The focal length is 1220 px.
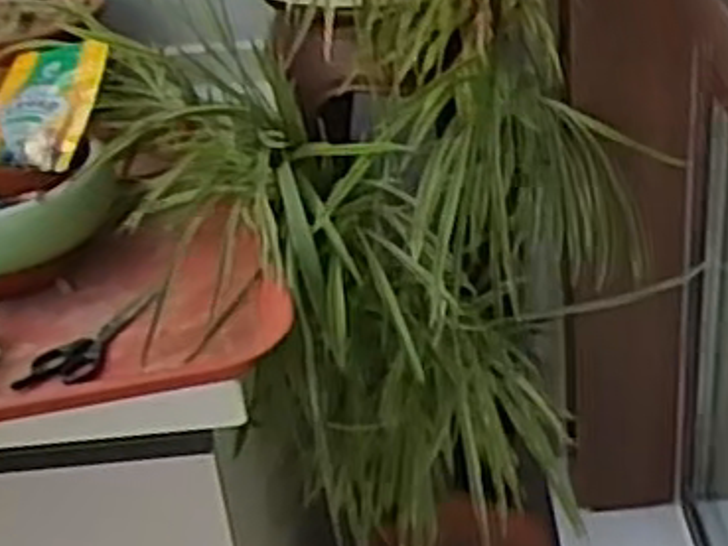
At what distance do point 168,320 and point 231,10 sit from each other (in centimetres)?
33.9

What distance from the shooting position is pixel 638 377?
1.254m

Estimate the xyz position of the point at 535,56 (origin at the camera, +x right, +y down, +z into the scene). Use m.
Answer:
(0.155, -0.196, 1.094)

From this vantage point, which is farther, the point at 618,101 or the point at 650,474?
the point at 650,474

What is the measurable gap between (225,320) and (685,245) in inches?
17.00

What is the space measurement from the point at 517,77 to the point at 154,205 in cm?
34.1

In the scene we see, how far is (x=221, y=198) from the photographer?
1125 mm

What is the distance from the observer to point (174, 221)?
1098mm

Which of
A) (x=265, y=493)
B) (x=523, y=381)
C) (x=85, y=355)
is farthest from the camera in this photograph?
(x=265, y=493)

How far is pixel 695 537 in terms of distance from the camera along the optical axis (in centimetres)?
124.1

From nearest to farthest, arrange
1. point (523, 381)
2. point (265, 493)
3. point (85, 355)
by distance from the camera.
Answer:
point (85, 355), point (523, 381), point (265, 493)

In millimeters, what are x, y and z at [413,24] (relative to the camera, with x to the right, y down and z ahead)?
(42, -210, 1029)

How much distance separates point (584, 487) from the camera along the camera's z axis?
1.296 meters

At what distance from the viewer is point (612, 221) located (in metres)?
1.092

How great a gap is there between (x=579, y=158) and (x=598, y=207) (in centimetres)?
5.0

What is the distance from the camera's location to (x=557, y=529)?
49.50 inches

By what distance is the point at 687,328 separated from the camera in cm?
117.0

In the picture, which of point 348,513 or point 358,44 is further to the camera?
point 348,513

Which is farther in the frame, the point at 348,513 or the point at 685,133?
the point at 348,513

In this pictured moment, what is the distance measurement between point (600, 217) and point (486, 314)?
0.470 feet

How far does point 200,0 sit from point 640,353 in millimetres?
561

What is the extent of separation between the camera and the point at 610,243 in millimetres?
1097

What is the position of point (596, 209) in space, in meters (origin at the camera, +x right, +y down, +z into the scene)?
(0.211, -0.057, 1.097)
